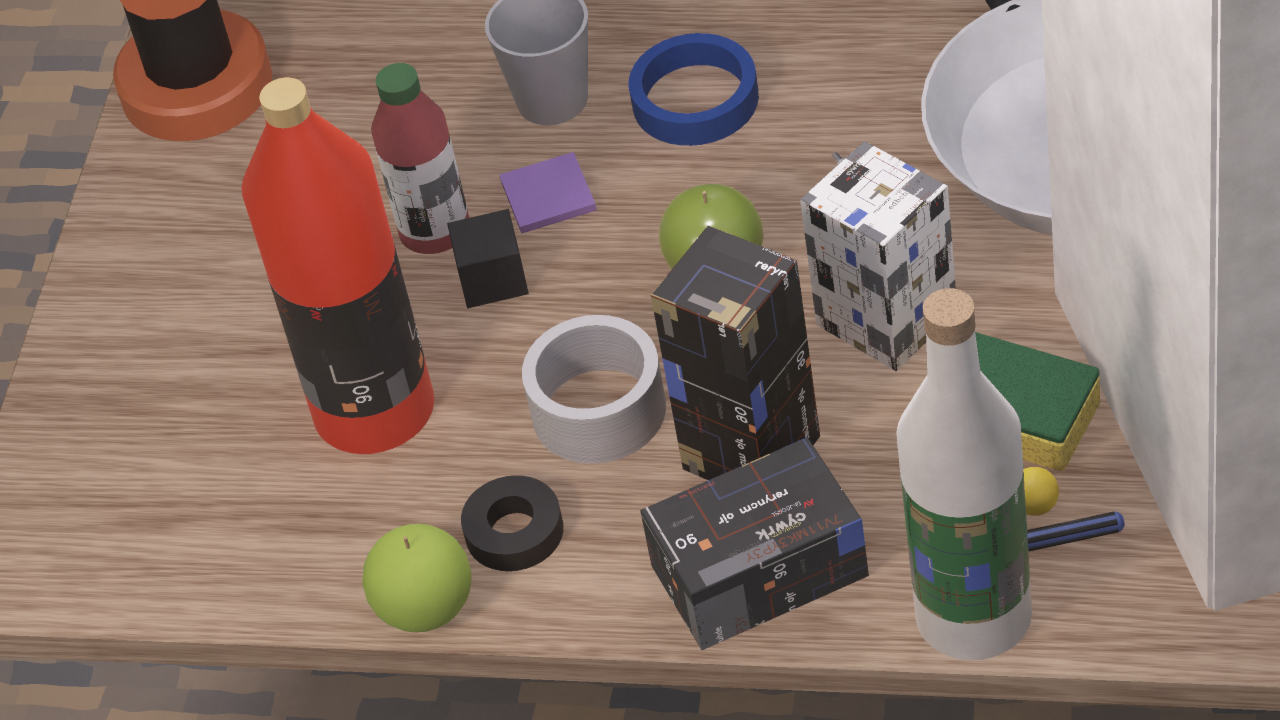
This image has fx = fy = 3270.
Could you estimate how far the bottle @ (963, 495) is from the camera?
[A] 1.99m [B] 4.06m
Answer:
[A]
Could you estimate how far the cube @ (487, 258) is from the camera?
[A] 5.13m [B] 2.34m [C] 11.23m [D] 1.07m
Answer:
[B]
Could you estimate how far point (1039, 22) is from the camera?
[A] 1.55m [B] 2.45m
Answer:
[B]
Could you estimate how far point (592, 411) is from the camera?
[A] 1.39m [B] 2.23m
Answer:
[B]
Could you estimate how far point (515, 52) is from the camera?
[A] 1.37m [B] 7.56m [C] 2.42m [D] 4.28m
Answer:
[C]
Could you estimate how far point (291, 256) is from the camera?
[A] 1.07m [B] 0.54m [C] 2.14m
Answer:
[C]
